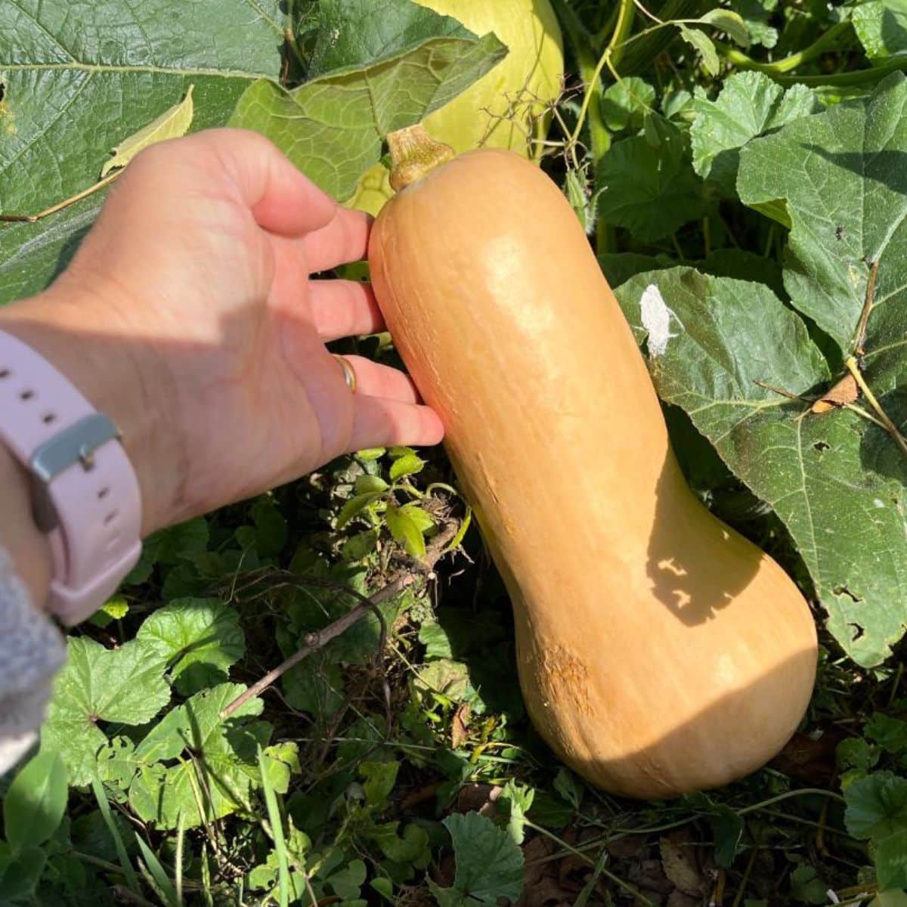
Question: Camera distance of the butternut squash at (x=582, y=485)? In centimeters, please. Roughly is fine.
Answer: It's roughly 60 centimetres from the lens.

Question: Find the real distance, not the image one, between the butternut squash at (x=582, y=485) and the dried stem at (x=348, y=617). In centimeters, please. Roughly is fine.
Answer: Roughly 10 centimetres.

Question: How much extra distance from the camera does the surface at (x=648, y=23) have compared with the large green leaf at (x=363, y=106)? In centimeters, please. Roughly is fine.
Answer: The surface at (x=648, y=23) is 11 centimetres farther back.

